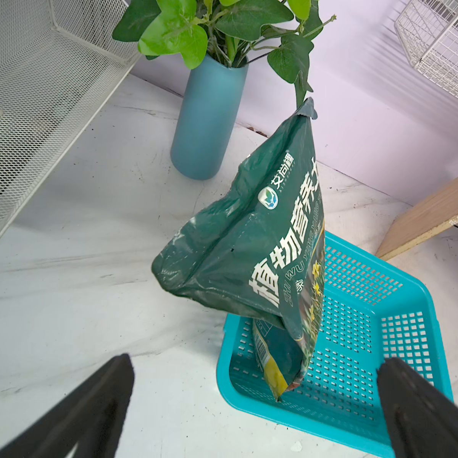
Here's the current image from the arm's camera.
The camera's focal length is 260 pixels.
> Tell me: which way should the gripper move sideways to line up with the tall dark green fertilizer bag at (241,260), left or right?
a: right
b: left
b
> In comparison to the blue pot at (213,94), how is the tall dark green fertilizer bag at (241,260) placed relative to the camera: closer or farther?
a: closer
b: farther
a
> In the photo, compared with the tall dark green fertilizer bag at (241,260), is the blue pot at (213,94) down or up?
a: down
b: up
b
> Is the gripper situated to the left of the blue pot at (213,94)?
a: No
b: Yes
a
